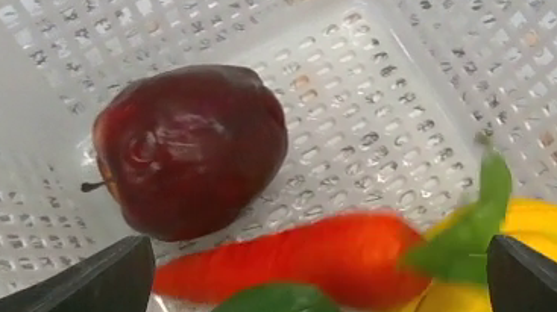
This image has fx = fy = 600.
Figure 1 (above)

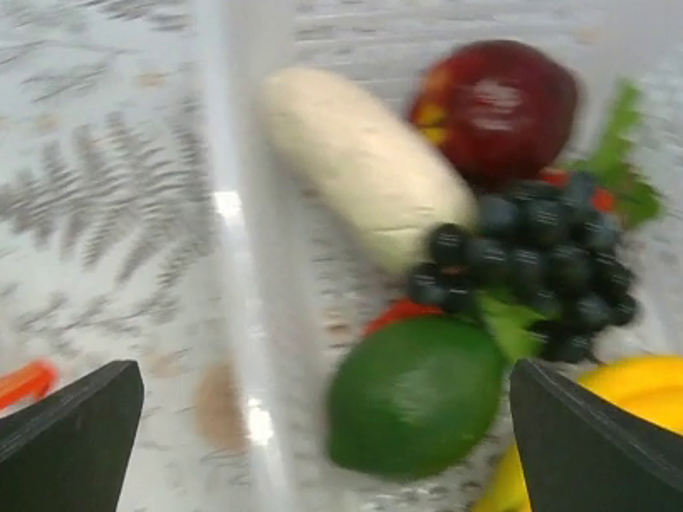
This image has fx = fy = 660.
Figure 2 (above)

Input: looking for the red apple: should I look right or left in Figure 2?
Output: right
